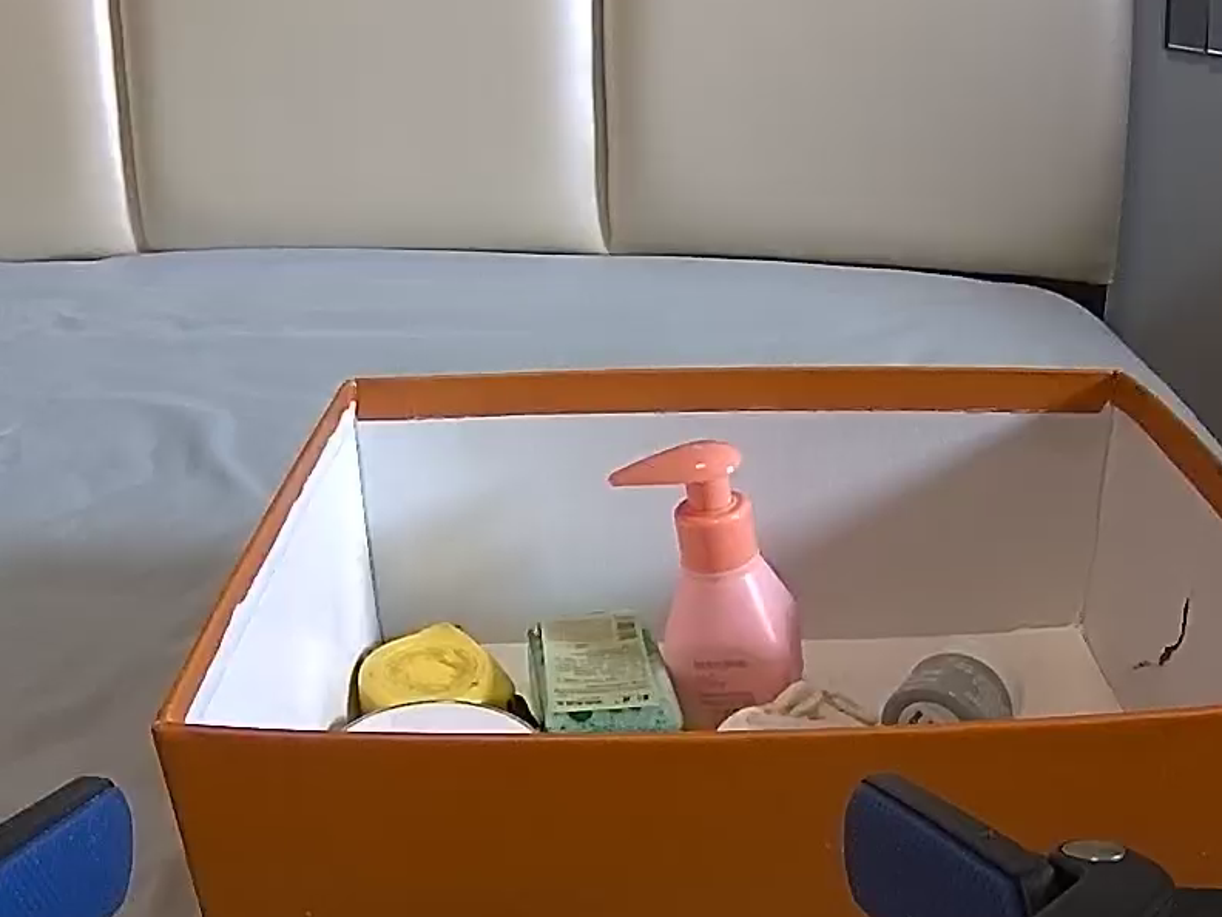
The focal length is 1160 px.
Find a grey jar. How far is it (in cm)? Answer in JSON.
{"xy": [948, 689], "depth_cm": 34.9}
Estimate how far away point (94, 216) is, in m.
1.11
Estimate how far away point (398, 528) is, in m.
0.44
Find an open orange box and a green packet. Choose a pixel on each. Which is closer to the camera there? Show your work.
Open orange box: pixel (636, 871), depth ≈ 23.1 cm
Green packet: pixel (604, 673), depth ≈ 39.0 cm
Compare the depths: 23.1 < 39.0
Answer: open orange box
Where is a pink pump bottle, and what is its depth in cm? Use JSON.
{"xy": [727, 596], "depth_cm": 37.9}
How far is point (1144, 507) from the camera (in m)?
0.37
